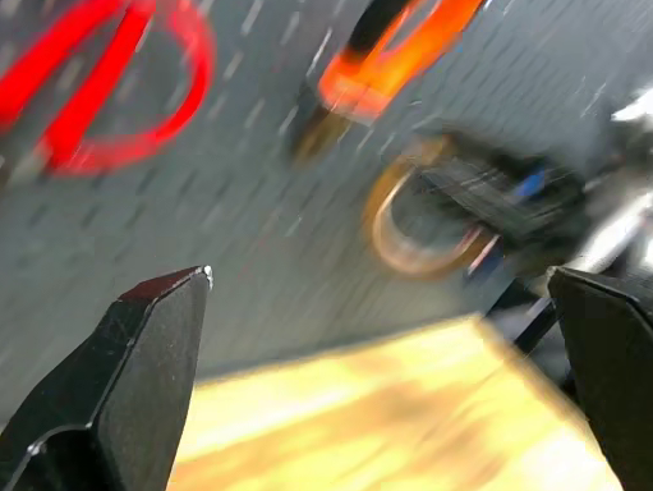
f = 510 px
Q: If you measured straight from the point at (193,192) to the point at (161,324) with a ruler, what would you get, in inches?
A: approx. 8.9 in
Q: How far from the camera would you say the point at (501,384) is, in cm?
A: approx. 55.9 cm
